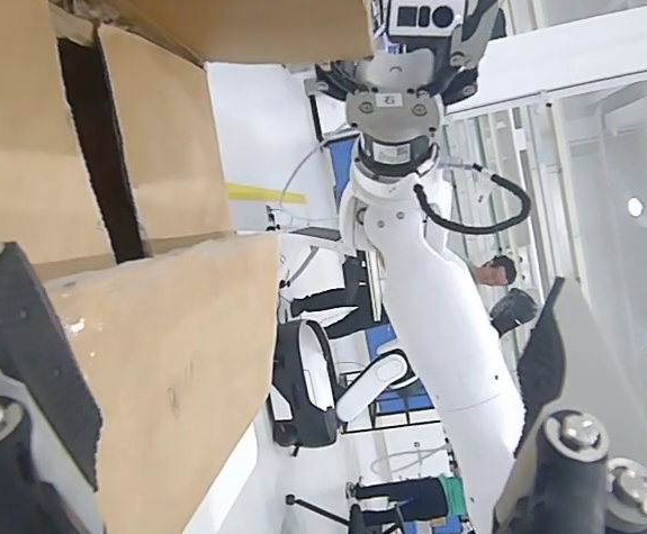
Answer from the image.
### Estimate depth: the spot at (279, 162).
180.8 in

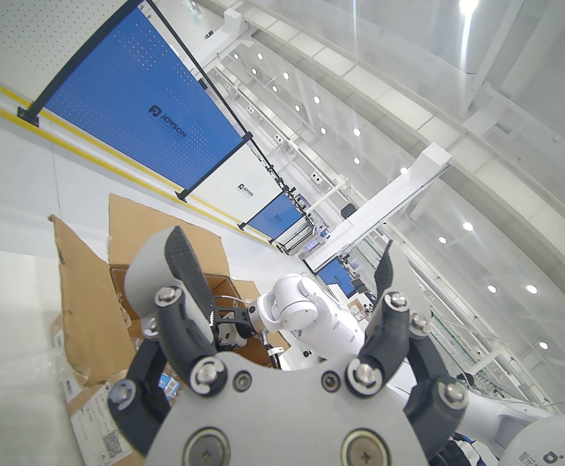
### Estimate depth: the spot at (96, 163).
63.7 in

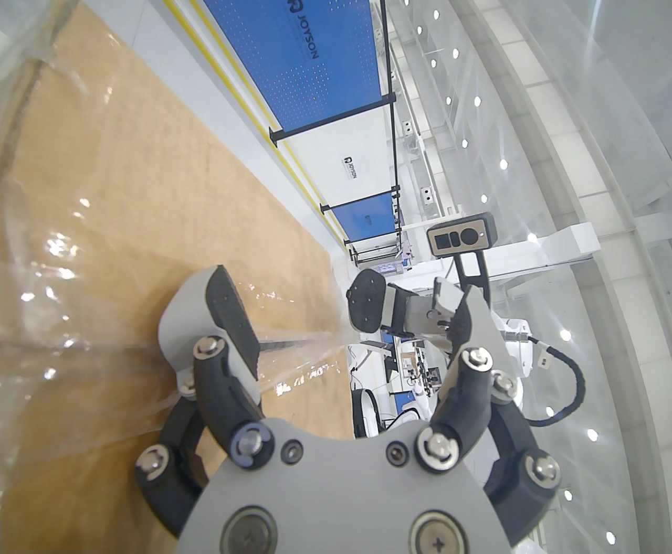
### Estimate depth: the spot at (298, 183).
113.3 in

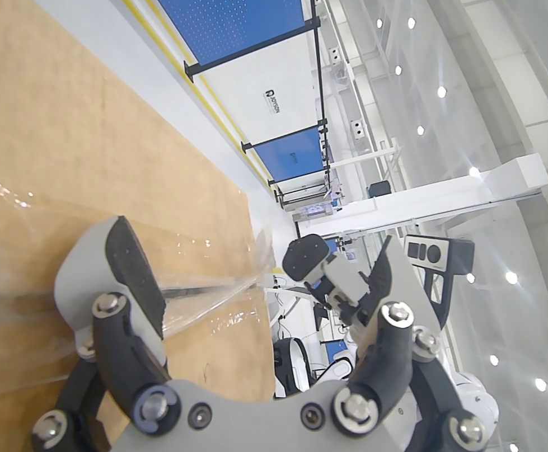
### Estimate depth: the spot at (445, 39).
299.6 in

